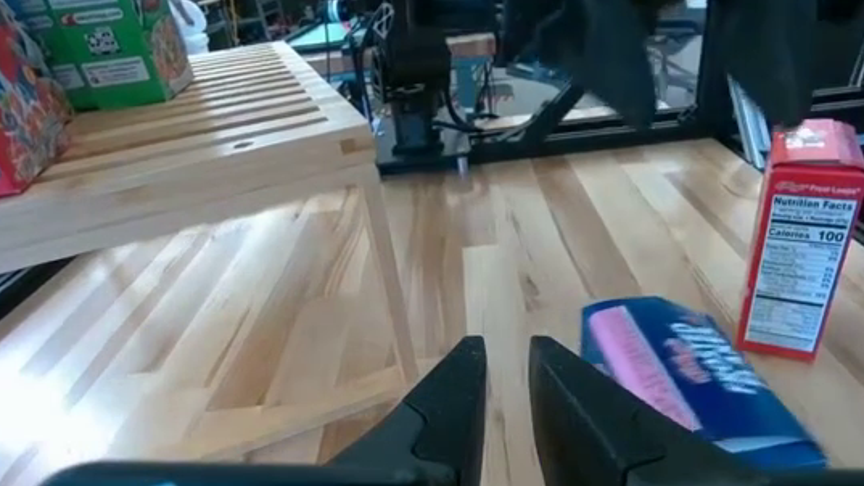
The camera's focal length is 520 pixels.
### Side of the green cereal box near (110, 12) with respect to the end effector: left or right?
left

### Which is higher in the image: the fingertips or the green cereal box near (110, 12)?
the green cereal box near (110, 12)

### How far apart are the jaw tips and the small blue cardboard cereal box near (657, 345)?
around 6.2 centimetres

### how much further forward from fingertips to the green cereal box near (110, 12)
around 23.8 centimetres

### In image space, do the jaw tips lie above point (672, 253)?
no

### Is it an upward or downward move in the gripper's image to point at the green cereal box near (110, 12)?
up

